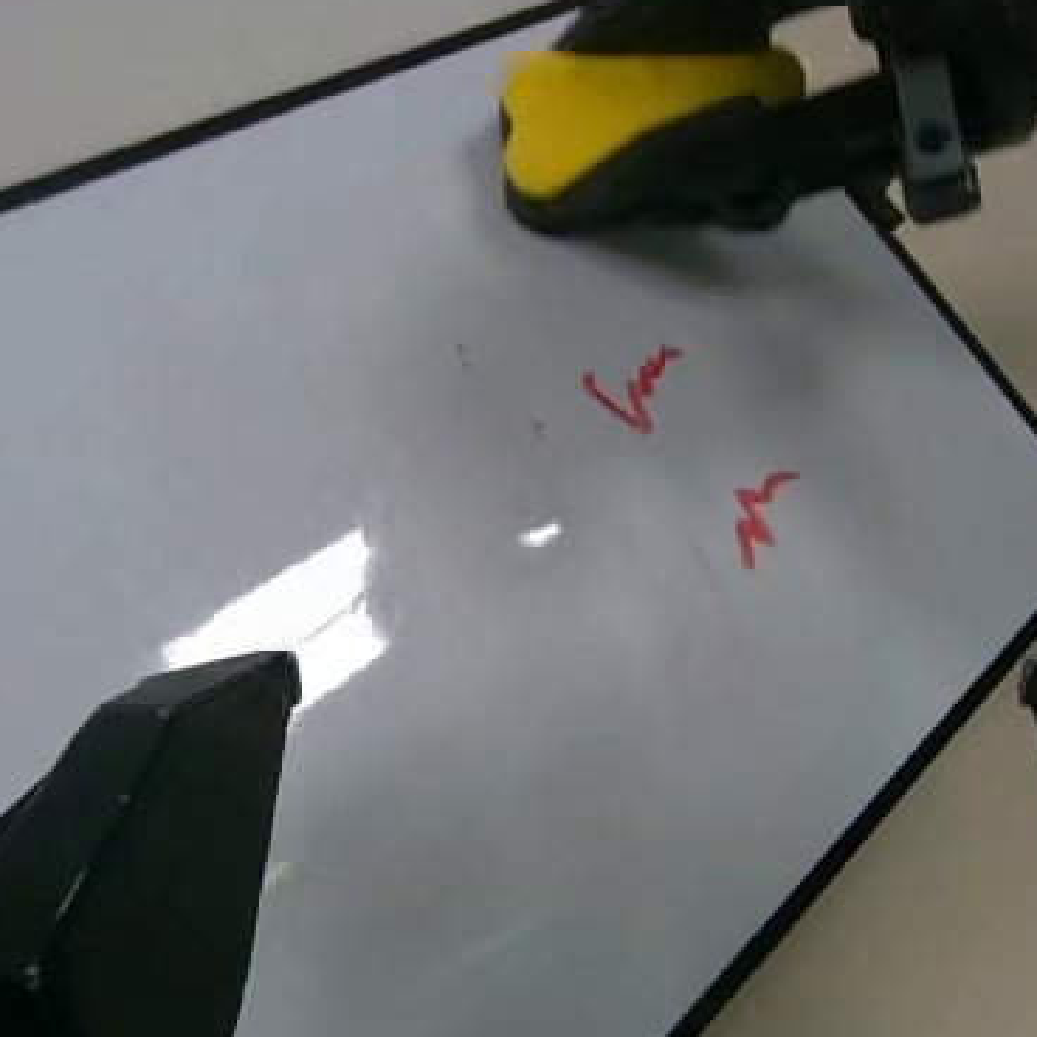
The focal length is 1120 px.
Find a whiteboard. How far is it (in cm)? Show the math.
Position in the image: (240, 393)
Edges: (59, 181), (721, 998)
Size in pixels = √((721 − 59)² + (998 − 181)²) = 1052 px
Actual size ≈ 19.5 cm
Distance from the camera = focal length × actual size / size in pixels = 1120 × 19.5 / 1052 = 20.8 cm
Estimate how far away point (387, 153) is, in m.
0.24
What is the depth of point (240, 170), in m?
0.22
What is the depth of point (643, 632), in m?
0.22
